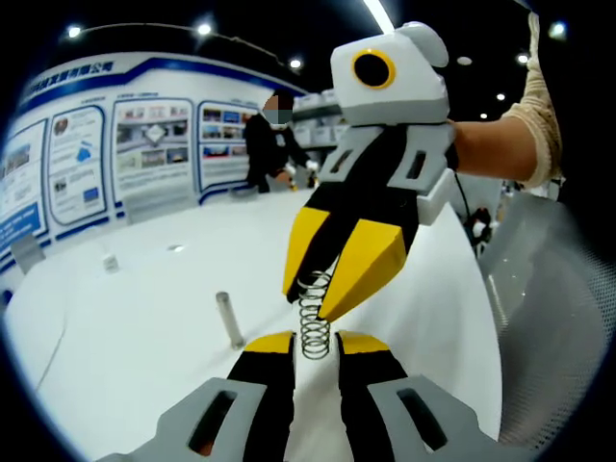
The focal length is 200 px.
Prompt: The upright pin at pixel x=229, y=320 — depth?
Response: 15.2 cm

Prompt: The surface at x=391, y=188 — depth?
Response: 9.0 cm

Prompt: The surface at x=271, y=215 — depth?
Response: 69.2 cm

